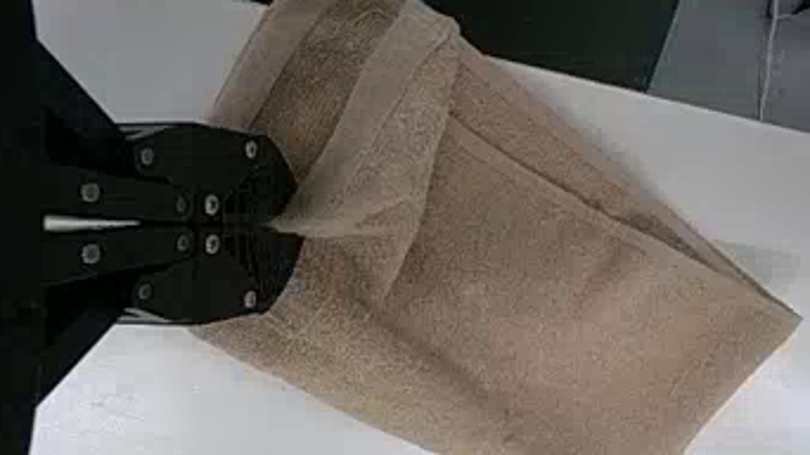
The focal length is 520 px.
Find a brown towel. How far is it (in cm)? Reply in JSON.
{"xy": [512, 316], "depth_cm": 29.1}
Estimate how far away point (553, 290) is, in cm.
29.2
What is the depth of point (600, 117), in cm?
27.9
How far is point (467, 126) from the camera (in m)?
0.256
